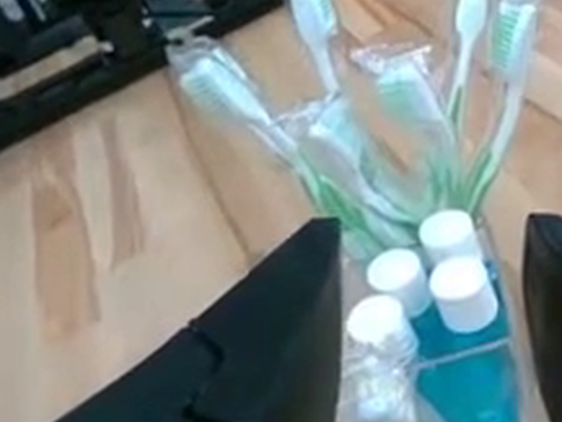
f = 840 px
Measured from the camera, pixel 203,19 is 82.7 centimetres away.
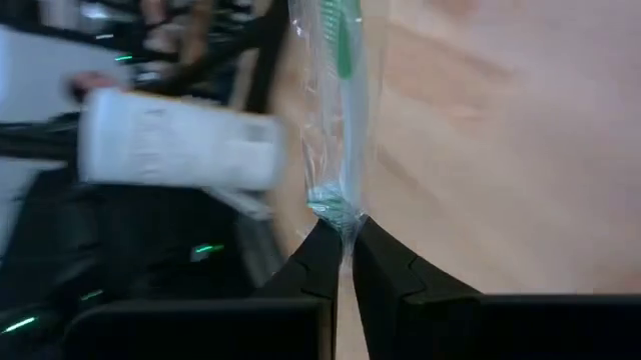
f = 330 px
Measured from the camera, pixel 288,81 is 42.9 centimetres away.
